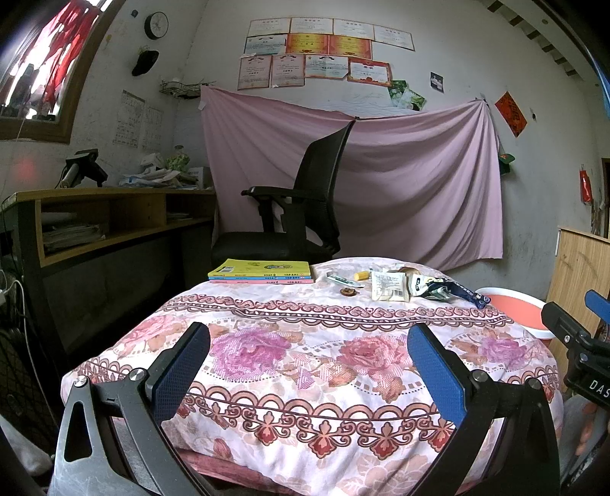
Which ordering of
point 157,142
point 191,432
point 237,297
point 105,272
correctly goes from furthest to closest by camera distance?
point 157,142 > point 105,272 > point 237,297 > point 191,432

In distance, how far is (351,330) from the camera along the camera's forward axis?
279 mm

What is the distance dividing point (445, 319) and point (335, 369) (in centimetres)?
18.9

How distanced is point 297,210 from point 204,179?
761mm

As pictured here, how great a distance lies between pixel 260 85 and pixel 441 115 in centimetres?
113.6

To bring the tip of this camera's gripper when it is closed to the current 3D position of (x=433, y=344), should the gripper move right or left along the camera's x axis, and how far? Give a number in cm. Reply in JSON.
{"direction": "right", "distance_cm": 5.5}

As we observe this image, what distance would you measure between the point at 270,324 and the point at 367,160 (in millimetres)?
1139

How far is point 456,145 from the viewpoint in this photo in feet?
3.72

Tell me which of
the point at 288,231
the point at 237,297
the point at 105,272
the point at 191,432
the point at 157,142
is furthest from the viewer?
the point at 157,142

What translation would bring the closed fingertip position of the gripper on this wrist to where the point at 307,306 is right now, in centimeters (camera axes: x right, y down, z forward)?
(0.2, 3.6, 20.0)

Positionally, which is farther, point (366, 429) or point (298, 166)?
point (298, 166)

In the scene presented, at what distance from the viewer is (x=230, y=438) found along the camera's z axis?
0.446ft

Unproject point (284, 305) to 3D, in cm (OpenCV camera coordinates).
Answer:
(-3.2, 7.0, 33.5)

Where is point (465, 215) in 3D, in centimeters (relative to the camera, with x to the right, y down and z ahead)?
(99.9, -26.1, 121.1)

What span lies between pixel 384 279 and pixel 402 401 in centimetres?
25.6

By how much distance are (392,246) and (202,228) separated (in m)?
1.11

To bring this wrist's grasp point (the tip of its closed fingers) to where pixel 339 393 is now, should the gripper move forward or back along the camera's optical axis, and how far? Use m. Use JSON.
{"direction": "forward", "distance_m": 0.042}

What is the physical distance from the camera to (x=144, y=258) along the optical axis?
1.05m

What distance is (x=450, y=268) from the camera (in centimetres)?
130.0

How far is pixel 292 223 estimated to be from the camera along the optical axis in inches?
26.85

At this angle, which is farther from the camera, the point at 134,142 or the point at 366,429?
the point at 134,142

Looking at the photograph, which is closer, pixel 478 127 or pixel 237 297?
pixel 237 297

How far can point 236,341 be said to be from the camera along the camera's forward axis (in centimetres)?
23.0

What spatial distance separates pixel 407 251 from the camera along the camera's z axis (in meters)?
1.27

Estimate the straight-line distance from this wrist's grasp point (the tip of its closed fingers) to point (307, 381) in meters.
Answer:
0.09

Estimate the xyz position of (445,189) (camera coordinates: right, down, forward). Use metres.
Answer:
(0.844, -0.411, 1.199)

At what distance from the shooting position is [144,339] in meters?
0.22
